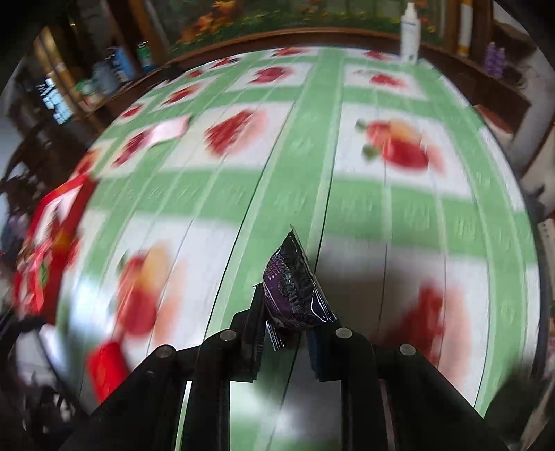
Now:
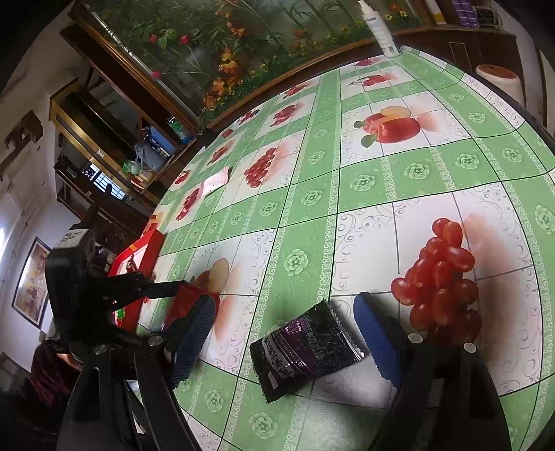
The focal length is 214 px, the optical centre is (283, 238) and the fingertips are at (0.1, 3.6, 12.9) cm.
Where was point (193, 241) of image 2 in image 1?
[128, 203]
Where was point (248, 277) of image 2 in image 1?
[198, 283]
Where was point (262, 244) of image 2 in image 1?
[218, 242]
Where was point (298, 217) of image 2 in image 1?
[270, 220]
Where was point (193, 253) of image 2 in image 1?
[127, 219]
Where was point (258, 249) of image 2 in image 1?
[213, 247]
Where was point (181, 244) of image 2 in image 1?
[115, 200]
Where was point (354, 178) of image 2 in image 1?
[348, 194]
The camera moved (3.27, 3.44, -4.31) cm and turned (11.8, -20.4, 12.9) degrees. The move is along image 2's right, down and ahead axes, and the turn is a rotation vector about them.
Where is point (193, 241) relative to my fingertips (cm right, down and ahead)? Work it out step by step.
Same point in image 1: (128, 203)
Lens distortion: too large to triangulate
Estimated depth ≈ 29.9 cm
Right of the camera ≈ -13.4 cm
Down from the camera ≈ 0.5 cm
Offset = (right, down, depth) - fingertips = (-13.4, 0.5, 29.9) - (0.1, 3.6, 12.9) = (-13.5, -3.1, 17.0) cm
Would closing now pinch that exact spot? no
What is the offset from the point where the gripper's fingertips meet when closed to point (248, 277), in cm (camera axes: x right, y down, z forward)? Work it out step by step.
Same point in image 1: (198, 283)
Lens distortion: small
Corrected for the turn = (198, 283) rotated by (-11.8, 20.4, -12.9) degrees = (292, 337)
Parallax in y = 337 - 277 = 60 px
Pixels from centre = 337 - 238 = 99 px
Depth = (focal length · move down - pixels from centre · move ahead) / parallax = (214 · 3.44 - 99 · (-4.31)) / 60 = (736.16 - (-426.69)) / 60 = 1162.85 / 60 = 19.4 cm
Right of the camera = (x - centre x) · depth / focal length = (248 - 283) · 19.4 / 214 = -3.2 cm
Down from the camera = (y - centre y) · depth / focal length = (277 - 238) · 19.4 / 214 = 3.5 cm
Offset = (right, down, depth) - fingertips = (-3.2, 3.5, 19.4) - (0.1, 3.6, 12.9) = (-3.3, -0.1, 6.5) cm
Would closing now pinch that exact spot? no
